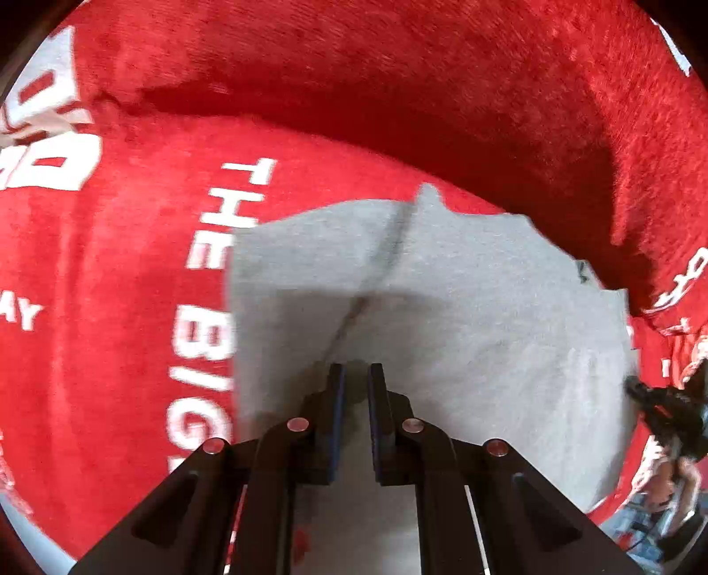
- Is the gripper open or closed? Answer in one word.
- Open
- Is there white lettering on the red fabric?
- Yes, the red fabric has white lettering on it.
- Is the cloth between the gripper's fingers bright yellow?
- No, the cloth there is grey.
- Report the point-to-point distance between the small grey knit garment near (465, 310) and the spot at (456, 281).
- 1.7 cm.
